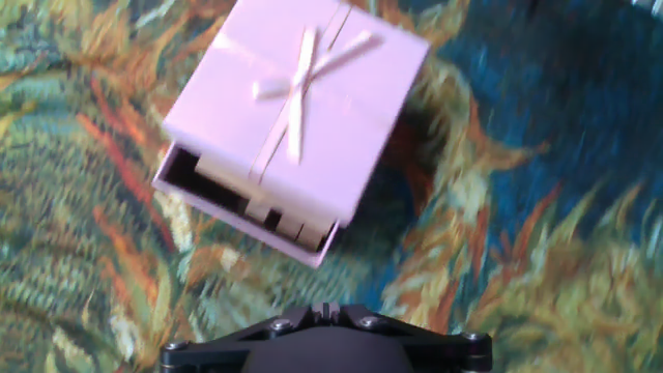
- Judging by depth only, is the spot at pixel (391, 46) nearer to the viewer than the spot at pixel (568, 348)? Answer yes or no.
- Yes
